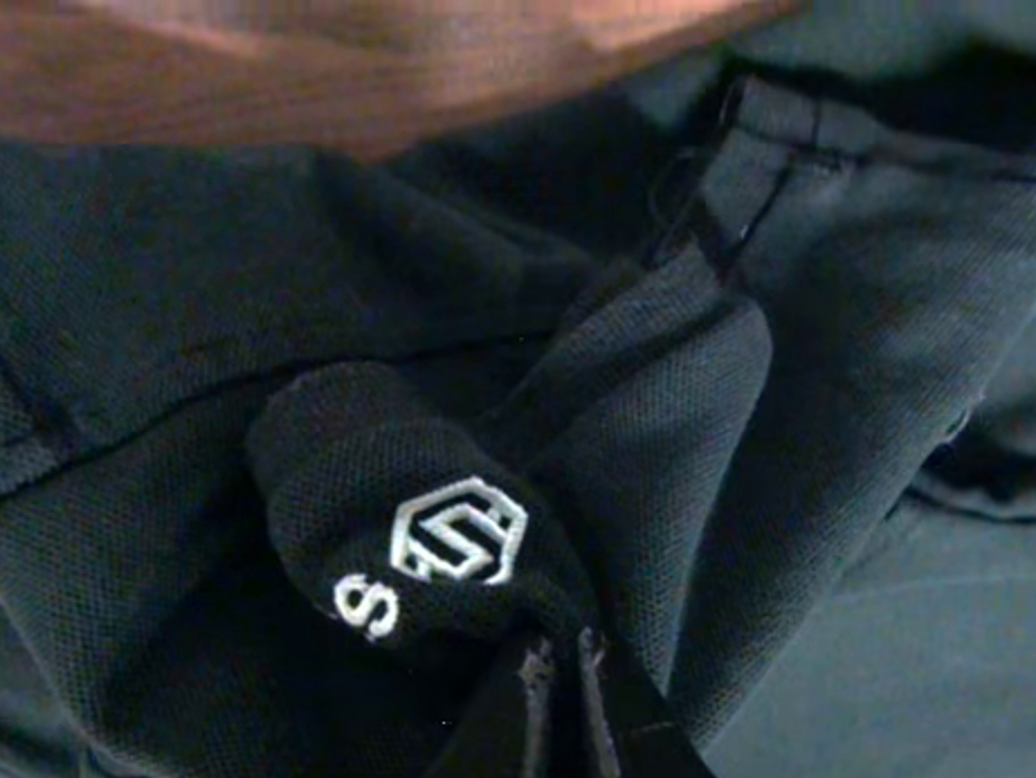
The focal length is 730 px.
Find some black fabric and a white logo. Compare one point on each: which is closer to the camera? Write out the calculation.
Black fabric: at (839, 351), depth ≈ 13.3 cm
White logo: at (459, 527), depth ≈ 9.1 cm
Comparison: 9.1 < 13.3
Closer: white logo
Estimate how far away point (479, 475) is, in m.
0.093
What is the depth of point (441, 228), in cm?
13.4
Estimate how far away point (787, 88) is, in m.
0.137
